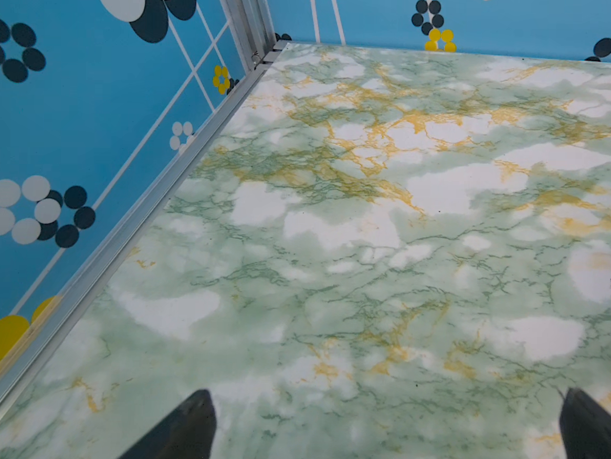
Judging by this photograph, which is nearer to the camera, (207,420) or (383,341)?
(207,420)

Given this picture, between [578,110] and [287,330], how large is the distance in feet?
0.978

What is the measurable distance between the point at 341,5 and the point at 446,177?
0.270 m

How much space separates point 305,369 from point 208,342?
61mm

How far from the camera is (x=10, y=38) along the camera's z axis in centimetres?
27.5

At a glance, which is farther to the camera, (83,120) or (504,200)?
(83,120)

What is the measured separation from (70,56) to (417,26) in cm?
33.2

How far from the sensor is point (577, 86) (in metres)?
0.284

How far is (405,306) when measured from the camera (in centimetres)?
20.7

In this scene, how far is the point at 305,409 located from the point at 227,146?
0.219 m

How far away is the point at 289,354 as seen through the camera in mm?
209

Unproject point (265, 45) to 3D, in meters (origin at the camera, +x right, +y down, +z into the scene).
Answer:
(-0.047, -0.225, 0.469)

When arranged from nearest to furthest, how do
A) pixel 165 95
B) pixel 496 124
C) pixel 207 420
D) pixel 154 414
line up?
1. pixel 207 420
2. pixel 154 414
3. pixel 496 124
4. pixel 165 95

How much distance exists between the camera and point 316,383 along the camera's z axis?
0.644 ft

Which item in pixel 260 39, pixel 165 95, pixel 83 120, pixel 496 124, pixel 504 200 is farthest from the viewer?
pixel 260 39

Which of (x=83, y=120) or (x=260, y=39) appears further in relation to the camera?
(x=260, y=39)

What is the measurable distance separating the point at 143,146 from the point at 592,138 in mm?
406

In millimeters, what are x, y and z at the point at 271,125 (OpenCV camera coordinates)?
(-28, -91, 337)

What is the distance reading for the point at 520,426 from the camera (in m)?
0.158

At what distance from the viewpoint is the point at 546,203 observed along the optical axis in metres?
0.221

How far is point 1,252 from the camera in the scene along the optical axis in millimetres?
297

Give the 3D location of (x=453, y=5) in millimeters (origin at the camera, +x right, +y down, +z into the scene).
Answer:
(165, -236, 357)

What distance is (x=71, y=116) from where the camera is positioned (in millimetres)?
316
